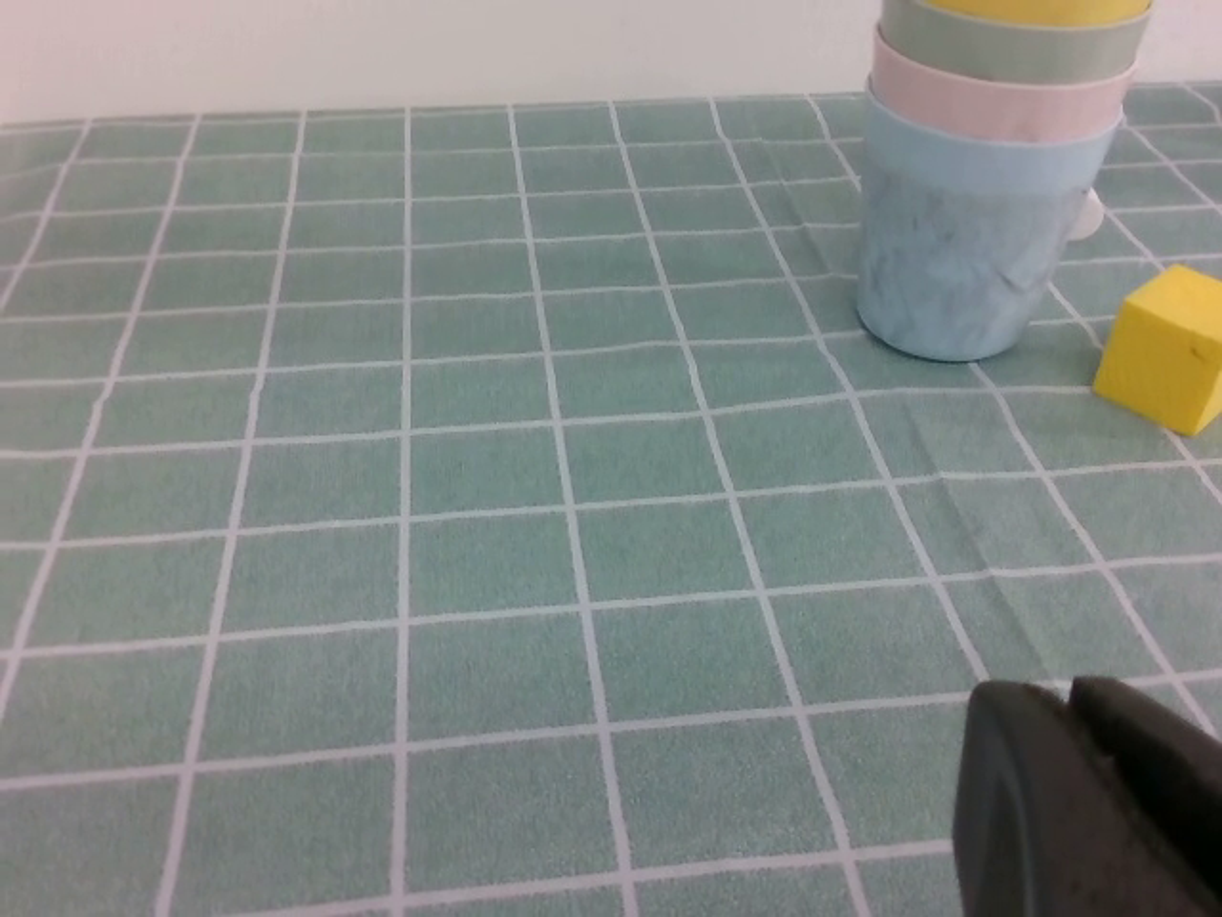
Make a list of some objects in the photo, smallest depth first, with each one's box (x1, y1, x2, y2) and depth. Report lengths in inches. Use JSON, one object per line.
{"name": "stacked plastic cups", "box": [857, 0, 1149, 361], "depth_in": 13.6}
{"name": "yellow block", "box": [1094, 266, 1222, 436], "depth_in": 14.5}
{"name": "white plastic object", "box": [1069, 189, 1106, 241], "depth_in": 18.9}

